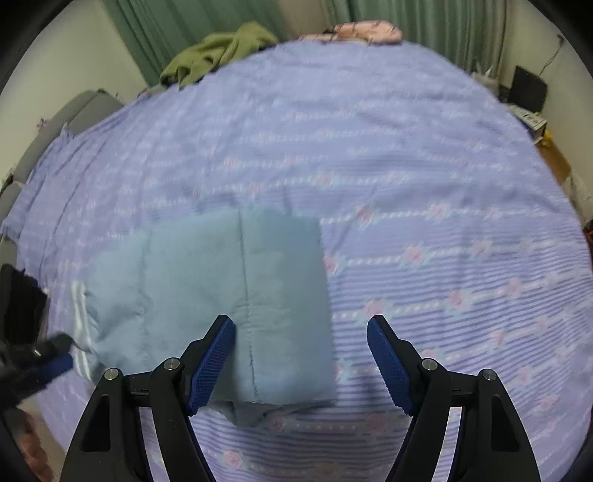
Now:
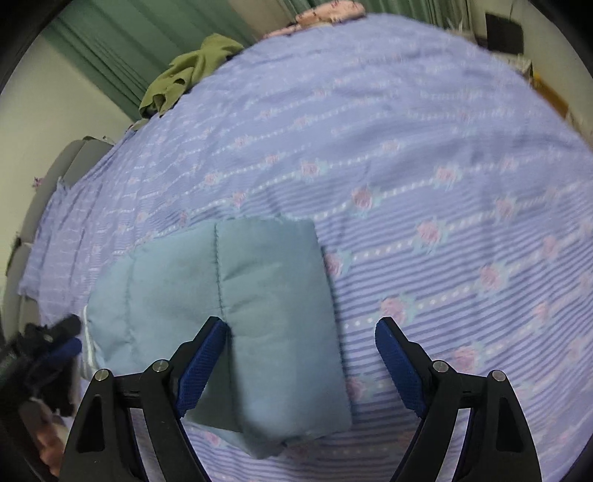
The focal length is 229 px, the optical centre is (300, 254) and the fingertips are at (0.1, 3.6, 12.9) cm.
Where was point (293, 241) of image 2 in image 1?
[302, 238]
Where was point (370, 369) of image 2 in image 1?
[348, 355]
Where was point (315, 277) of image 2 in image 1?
[315, 272]
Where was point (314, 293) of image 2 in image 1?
[313, 285]
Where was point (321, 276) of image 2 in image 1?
[320, 271]
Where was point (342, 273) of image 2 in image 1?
[337, 273]
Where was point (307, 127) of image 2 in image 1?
[327, 140]
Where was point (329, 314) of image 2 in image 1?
[323, 304]
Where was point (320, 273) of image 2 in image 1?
[319, 269]
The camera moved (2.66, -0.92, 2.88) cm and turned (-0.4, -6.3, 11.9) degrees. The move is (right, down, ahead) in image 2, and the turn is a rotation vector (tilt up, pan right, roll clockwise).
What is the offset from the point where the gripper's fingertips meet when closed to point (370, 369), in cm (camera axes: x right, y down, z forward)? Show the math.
In image 1: (348, 355)
Lens distortion: too large to triangulate
Depth ≈ 13.8 cm
Right of the camera ≈ 4.8 cm
Down from the camera ≈ 7.9 cm
From the fingertips = (right, down, depth) - fingertips = (4.8, 7.9, 13.8) - (0.1, 3.6, 12.9) = (4.7, 4.3, 0.9) cm
Is that point where the fingertips would close? no
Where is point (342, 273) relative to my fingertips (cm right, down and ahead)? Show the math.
In image 1: (337, 273)
Lens distortion: small
Without the rotation = (337, 273) rotated by (0.4, 6.3, -11.9) degrees = (366, 261)
Shift in x = 366 - 342 = 24 px
Pixels from centre = 366 - 300 = 66 px
Depth = (focal length × move right - pixels from centre × move ahead) / shift = (229 × 2.66 - 66 × 2.88) / 24 = (609.14 - 190.08) / 24 = 419.06 / 24 = 17.5 cm
Right of the camera = (x - centre x) × depth / focal length = (342 - 300) × 17.5 / 229 = 3.2 cm
Down from the camera = (y - centre y) × depth / focal length = (273 - 254) × 17.5 / 229 = 1.5 cm
From the fingertips = (right, down, depth) - fingertips = (3.2, 1.5, 17.5) - (0.1, 3.6, 12.9) = (3.1, -2.1, 4.6) cm
Is that point where the fingertips would close? no
